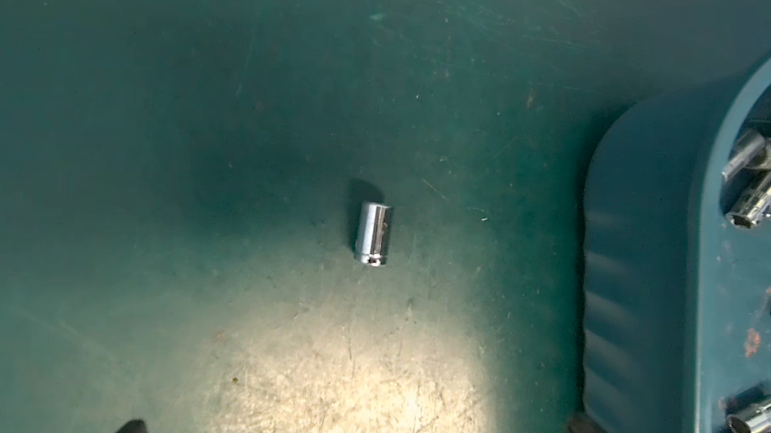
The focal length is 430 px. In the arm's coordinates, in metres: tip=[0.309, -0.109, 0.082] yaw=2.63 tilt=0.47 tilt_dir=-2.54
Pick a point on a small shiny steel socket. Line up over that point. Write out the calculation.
Small shiny steel socket: pixel (374, 213)
Where the gripper would land: (319, 296)
Error right in the image ≈ 0.019 m
Error up in the image ≈ 0.030 m
Image right, in the arm's axes = (cos(yaw), sin(yaw)) = (cos(2.63), sin(2.63)) = (-0.872, 0.490)
Image up, in the arm's axes = (-sin(yaw), cos(yaw)) = (-0.490, -0.872)
Move = error right × image right + error up × image up = 0.019 × (-0.872, 0.490) + 0.030 × (-0.490, -0.872) = (-0.031, -0.017) m
Goal = tip + move = (0.309, -0.109) + (-0.031, -0.017) = (0.278, -0.126) m
Length of the move = √((-0.031)² + (-0.017)²) = 0.035 m
Lined up before moving (within 0.02 m)? 0.035 ≥ 0.02, so no
